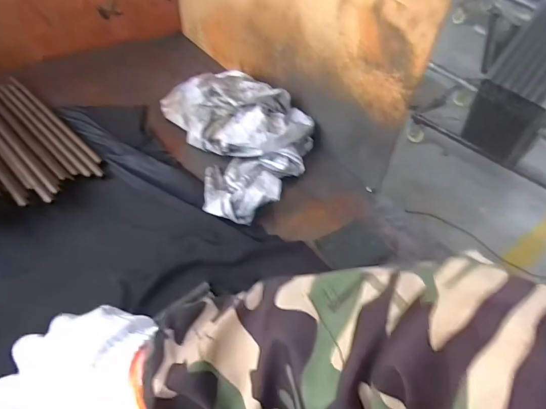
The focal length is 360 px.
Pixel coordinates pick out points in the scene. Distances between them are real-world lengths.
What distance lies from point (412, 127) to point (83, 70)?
1.47 m

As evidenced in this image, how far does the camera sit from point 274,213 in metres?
0.56

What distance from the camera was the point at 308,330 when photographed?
208 millimetres

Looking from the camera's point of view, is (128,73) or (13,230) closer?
(13,230)

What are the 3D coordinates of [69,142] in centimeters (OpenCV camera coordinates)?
(-35.2, -10.6, 63.5)

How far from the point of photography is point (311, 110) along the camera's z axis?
2.148 feet

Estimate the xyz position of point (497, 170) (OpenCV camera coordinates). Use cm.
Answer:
(101.8, -15.3, 163.6)

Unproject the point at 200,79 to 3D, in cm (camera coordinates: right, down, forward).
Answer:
(-13.8, -23.9, 69.7)

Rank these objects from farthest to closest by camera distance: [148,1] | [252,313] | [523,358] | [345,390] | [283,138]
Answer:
[148,1], [283,138], [252,313], [345,390], [523,358]

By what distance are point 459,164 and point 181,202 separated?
151.6 cm

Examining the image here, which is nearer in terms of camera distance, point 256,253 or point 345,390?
point 345,390

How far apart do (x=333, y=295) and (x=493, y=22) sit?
5.566 feet

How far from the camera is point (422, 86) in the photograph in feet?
6.24

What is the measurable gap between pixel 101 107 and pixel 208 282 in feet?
1.49

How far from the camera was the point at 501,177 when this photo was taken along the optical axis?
160.5 centimetres

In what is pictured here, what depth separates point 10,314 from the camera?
17.16 inches

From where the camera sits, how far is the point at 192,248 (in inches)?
19.55

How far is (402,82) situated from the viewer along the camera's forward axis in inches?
18.71

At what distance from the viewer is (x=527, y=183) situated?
5.109 feet

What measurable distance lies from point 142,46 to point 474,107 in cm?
106.7

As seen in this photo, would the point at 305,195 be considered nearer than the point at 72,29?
Yes

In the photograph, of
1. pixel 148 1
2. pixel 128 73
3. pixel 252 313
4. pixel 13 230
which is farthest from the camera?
pixel 148 1

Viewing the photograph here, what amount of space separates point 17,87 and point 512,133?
54.03 inches
